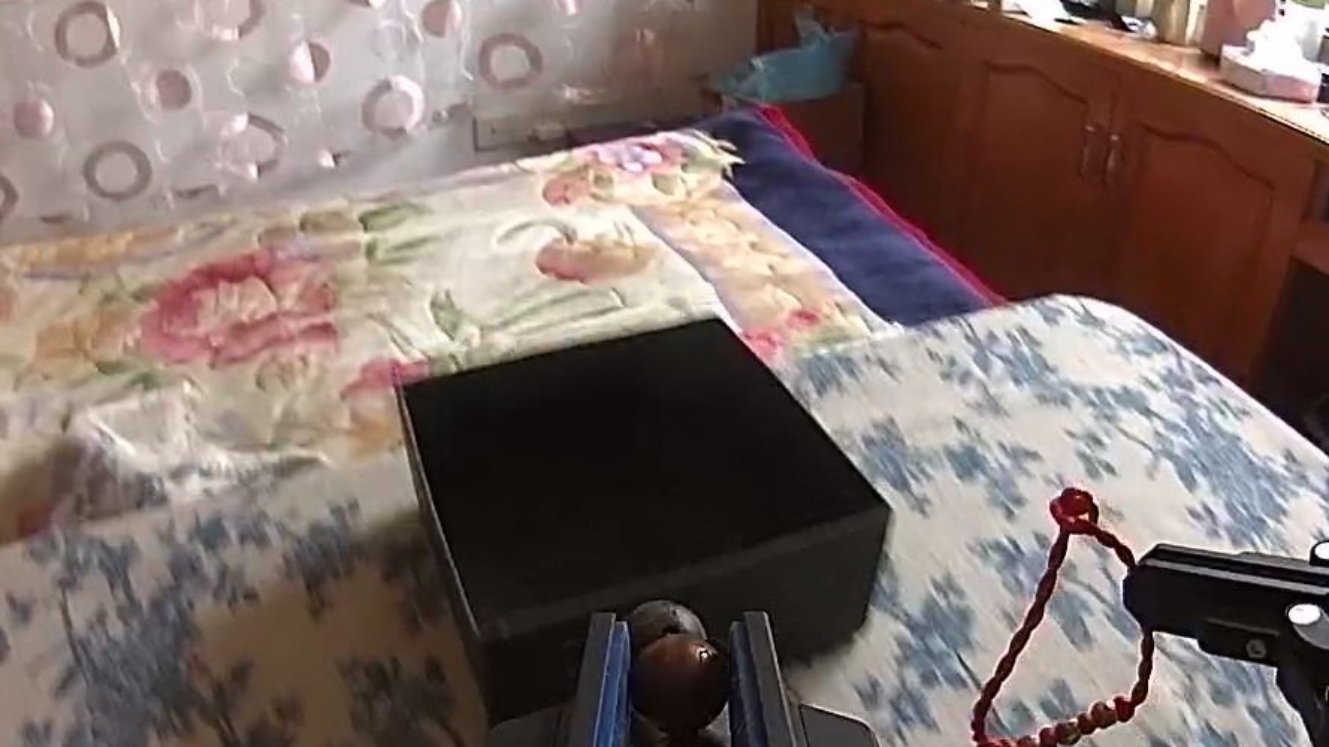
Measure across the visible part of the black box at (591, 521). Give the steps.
Actual size: about 14.8 cm
Endpoints: (439, 553), (856, 467)
Apparent size = sqrt((856 - 439)^2 + (553 - 467)^2) = 426 px
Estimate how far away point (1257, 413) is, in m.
0.411
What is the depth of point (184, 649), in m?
0.285
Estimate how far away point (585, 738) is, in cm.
9.3
